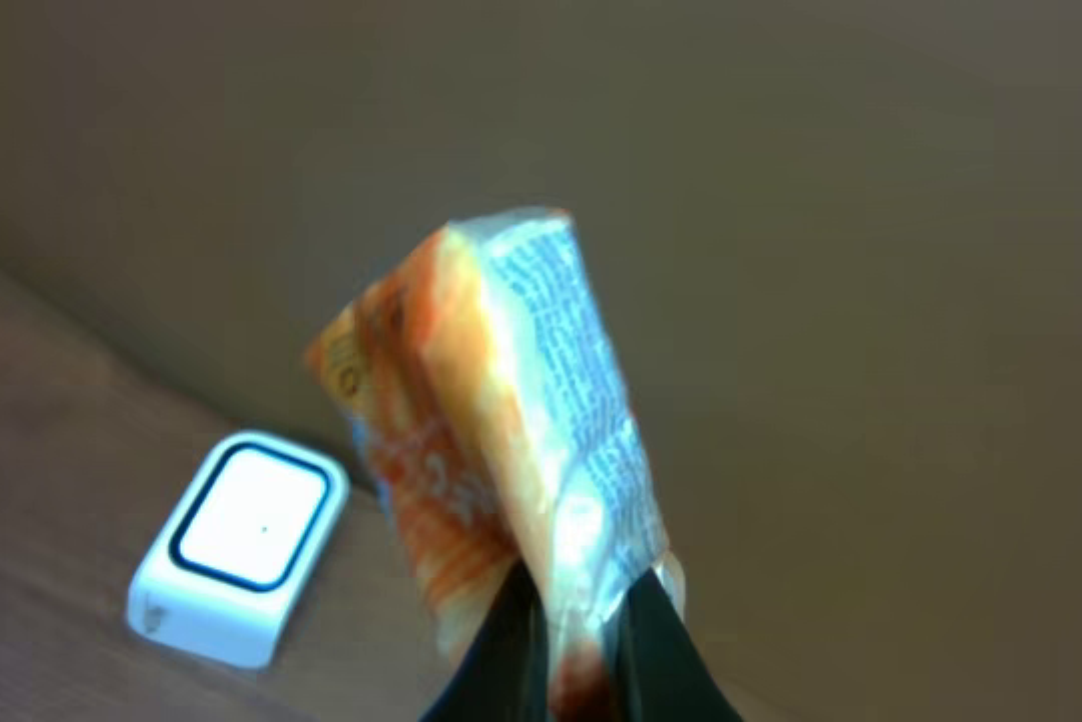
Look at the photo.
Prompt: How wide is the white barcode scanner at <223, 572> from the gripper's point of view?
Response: My estimate is 0.096 m.

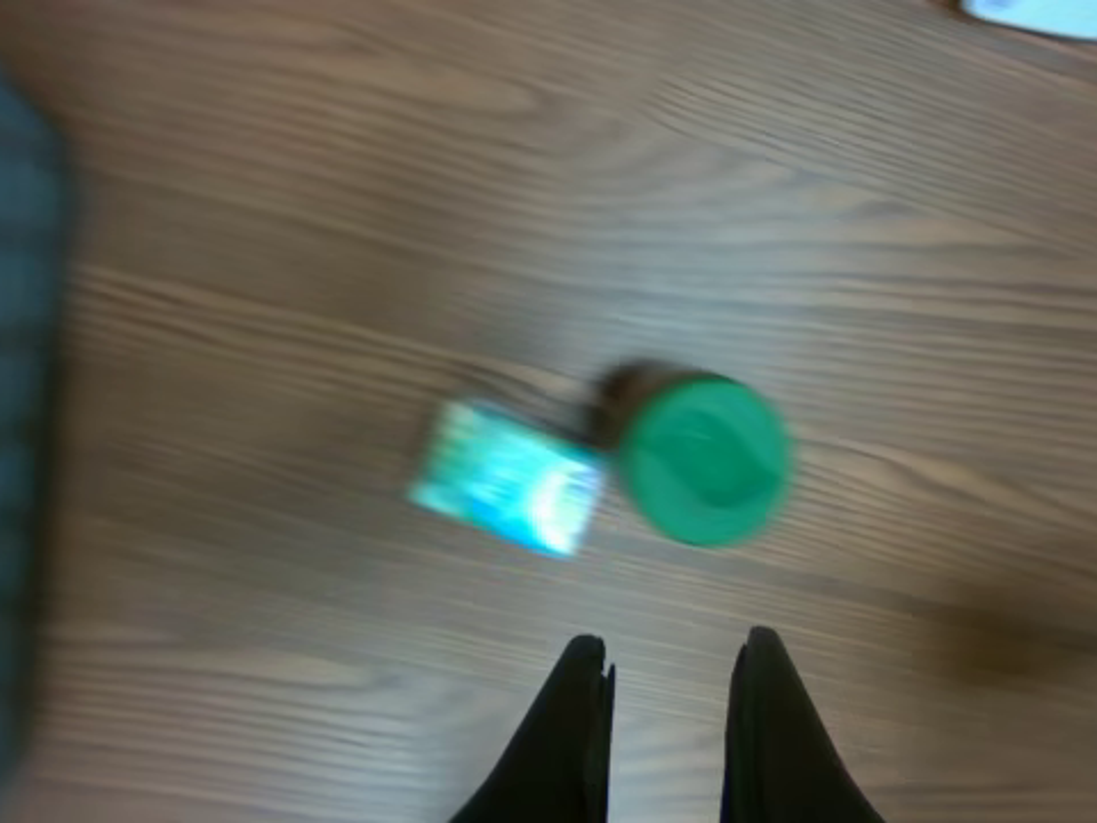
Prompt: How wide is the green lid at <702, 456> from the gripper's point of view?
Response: My estimate is 0.062 m.

